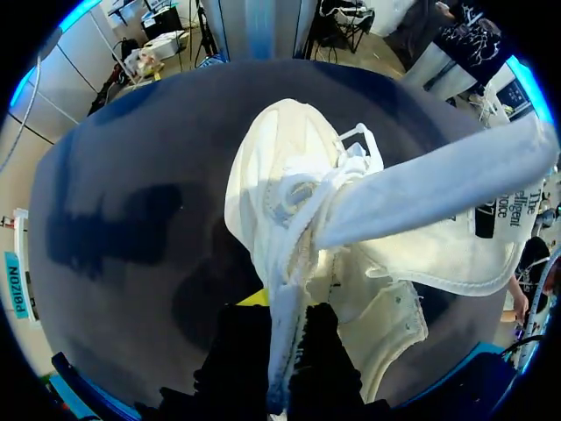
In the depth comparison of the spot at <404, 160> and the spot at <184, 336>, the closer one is the spot at <184, 336>.
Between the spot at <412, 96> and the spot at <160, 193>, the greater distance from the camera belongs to the spot at <412, 96>.
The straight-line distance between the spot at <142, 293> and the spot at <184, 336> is 7 centimetres.
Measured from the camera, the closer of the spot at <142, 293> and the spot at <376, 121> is the spot at <142, 293>.
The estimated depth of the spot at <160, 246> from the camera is 17 centimetres.
